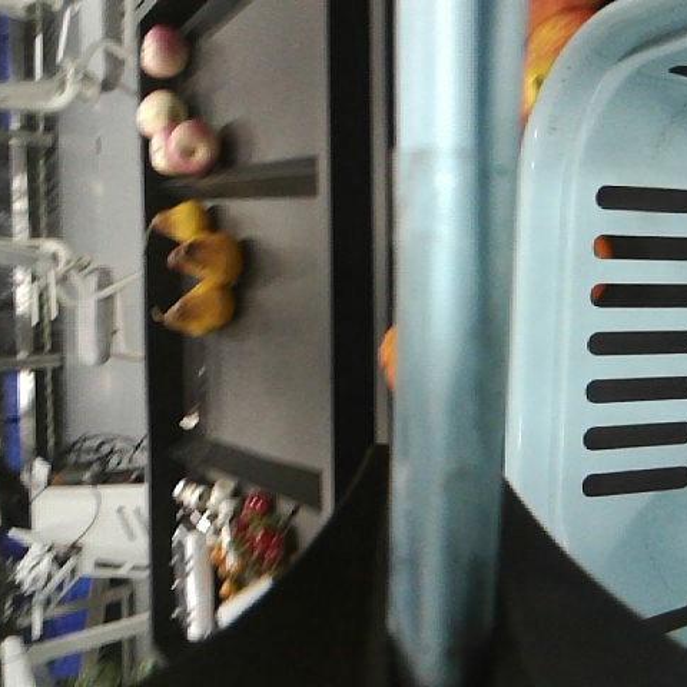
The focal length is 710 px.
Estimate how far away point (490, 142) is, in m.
0.075
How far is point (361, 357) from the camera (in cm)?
74.7
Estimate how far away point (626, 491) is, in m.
0.262
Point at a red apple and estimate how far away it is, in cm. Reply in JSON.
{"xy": [193, 146], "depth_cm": 111.8}
